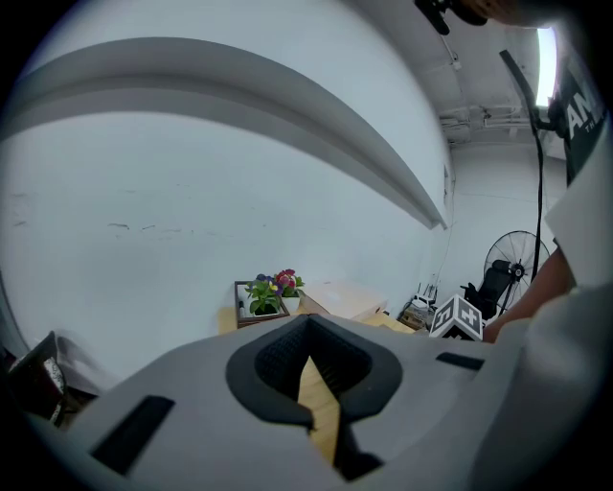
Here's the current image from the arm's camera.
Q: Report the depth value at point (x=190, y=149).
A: Point (x=190, y=149) is at a depth of 29.9 centimetres.
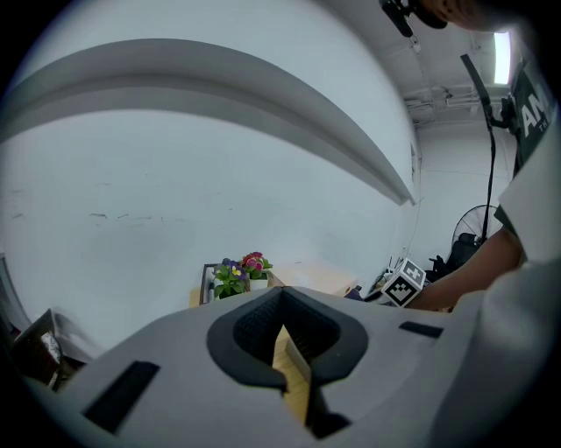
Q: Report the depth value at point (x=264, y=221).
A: Point (x=264, y=221) is at a depth of 50.1 centimetres.
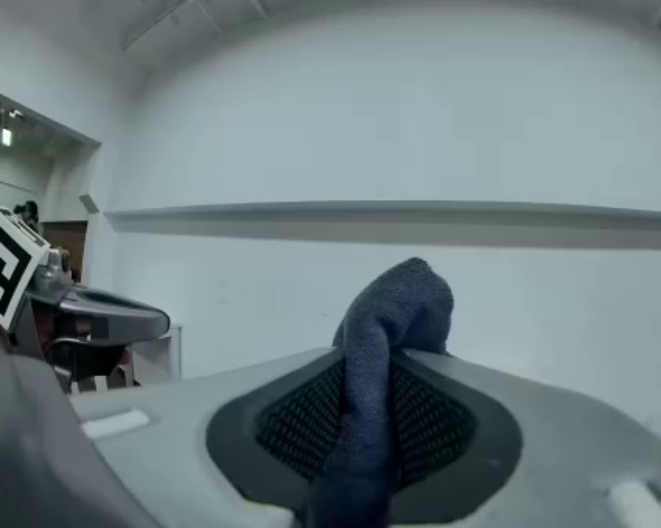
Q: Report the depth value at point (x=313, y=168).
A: Point (x=313, y=168) is at a depth of 96.9 centimetres.
